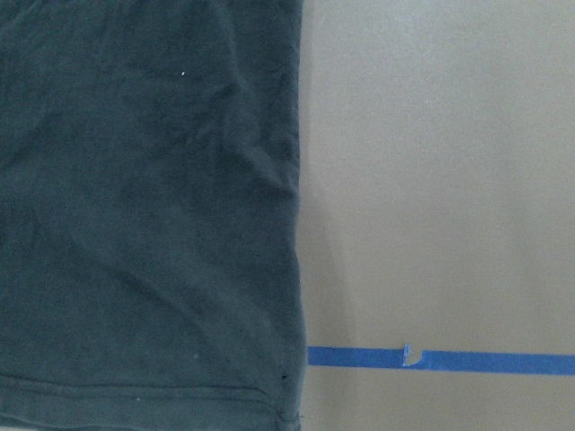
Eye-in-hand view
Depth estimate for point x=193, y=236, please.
9 inches
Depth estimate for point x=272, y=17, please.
10 inches
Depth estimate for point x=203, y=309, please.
9 inches
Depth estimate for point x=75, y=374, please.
9 inches
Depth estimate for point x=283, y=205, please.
9 inches
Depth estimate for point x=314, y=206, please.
9 inches
